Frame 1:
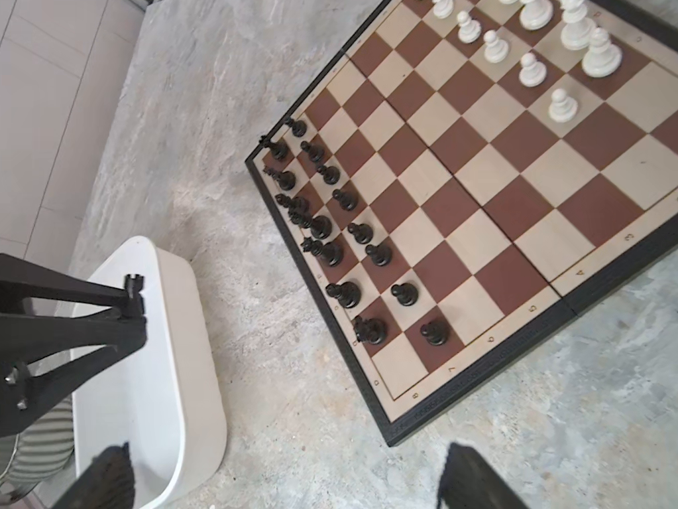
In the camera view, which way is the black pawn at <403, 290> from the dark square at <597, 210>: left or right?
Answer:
left
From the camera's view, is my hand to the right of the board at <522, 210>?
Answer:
no
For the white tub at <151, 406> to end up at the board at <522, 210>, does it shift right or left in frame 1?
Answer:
right
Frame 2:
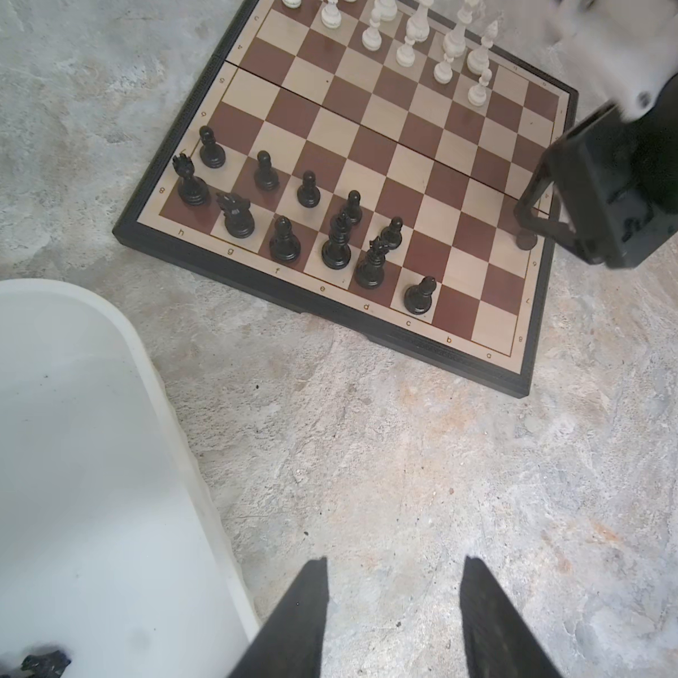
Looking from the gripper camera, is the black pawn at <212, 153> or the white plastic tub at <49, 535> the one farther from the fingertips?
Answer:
the black pawn
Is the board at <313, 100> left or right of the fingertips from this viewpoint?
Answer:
left
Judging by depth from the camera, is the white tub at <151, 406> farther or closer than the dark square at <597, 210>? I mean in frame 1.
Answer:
farther
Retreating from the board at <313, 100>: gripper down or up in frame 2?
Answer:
down
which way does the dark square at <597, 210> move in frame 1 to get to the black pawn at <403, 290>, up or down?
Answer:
down
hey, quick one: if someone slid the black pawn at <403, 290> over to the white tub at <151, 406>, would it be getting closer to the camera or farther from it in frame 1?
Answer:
farther
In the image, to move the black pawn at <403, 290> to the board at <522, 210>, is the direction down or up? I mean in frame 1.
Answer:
up
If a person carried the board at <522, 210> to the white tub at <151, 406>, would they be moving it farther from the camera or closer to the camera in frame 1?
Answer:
farther
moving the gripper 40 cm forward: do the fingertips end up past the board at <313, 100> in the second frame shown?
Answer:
yes
